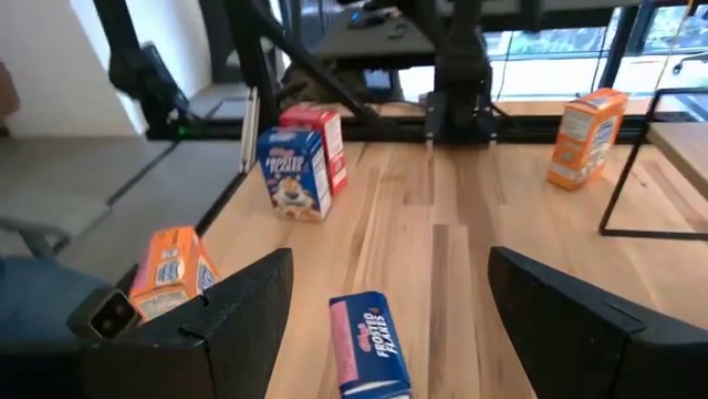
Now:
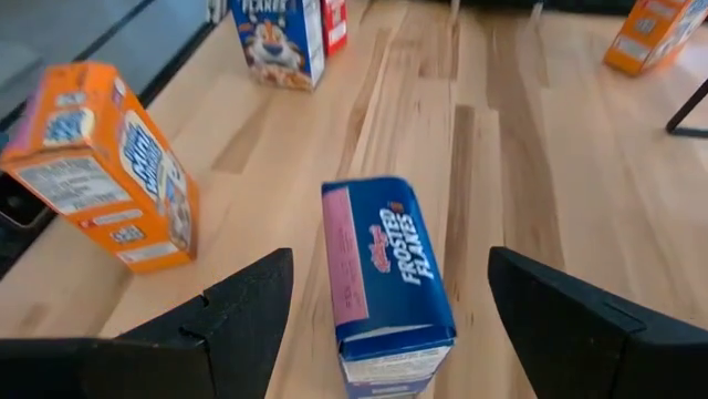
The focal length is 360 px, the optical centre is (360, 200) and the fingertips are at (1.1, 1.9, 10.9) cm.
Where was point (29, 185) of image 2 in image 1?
[141, 312]
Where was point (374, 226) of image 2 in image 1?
[361, 324]
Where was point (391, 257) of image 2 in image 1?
[370, 342]
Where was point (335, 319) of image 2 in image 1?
[339, 381]
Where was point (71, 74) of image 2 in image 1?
[169, 236]
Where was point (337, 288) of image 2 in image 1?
[340, 362]
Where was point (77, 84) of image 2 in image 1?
[173, 243]
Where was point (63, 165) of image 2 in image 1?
[165, 297]
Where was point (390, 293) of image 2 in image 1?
[370, 363]
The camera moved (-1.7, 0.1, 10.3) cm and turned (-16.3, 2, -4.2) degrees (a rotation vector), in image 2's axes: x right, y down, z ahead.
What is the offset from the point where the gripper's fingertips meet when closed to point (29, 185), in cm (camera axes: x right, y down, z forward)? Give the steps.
In image 1: (141, 312)
Lens distortion: small
Corrected for the turn = (141, 312) rotated by (16.3, -2, 4.2) degrees = (129, 191)
Disparity in x = 129 - 29 = 100 px
Pixels from centre = 129 - 360 = -231 px
Depth = (focal length * move right - pixels from centre * move ahead) / disparity = (360 * (-1.7) - (-231) * 10.3) / 100 = (-612 - (-2379.3)) / 100 = 1767.3 / 100 = 17.7 cm
Right of the camera ≈ -16.5 cm
Down from the camera ≈ -0.7 cm
Offset = (right, down, depth) - fingertips = (-16.5, -0.7, 17.7) - (1.1, 1.9, 10.9) = (-17.6, -2.6, 6.8) cm
Is that point where the fingertips would close? no
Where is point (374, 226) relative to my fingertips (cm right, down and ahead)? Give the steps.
In image 1: (361, 324)
Lens distortion: small, but the parallax is too slight for a reliable depth
Estimated depth ≈ 13.7 cm
Right of the camera = (x - centre x) * depth / focal length = (374 - 360) * 13.7 / 360 = 0.5 cm
Down from the camera = (y - centre y) * depth / focal length = (226 - 200) * 13.7 / 360 = 1.0 cm
Offset = (right, down, depth) - fingertips = (0.5, 1.0, 13.7) - (1.1, 1.9, 10.9) = (-0.6, -0.9, 2.8) cm
Is that point where the fingertips would close? no
